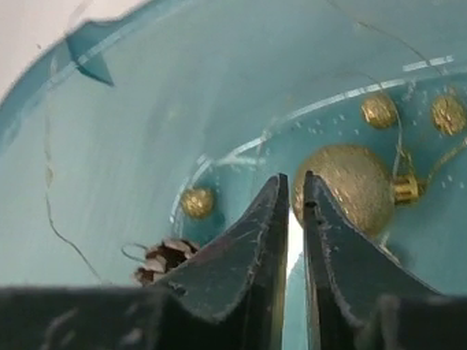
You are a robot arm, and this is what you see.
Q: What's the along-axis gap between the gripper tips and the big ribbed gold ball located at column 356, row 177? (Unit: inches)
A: 0.9
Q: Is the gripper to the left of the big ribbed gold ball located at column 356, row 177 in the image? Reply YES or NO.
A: YES.
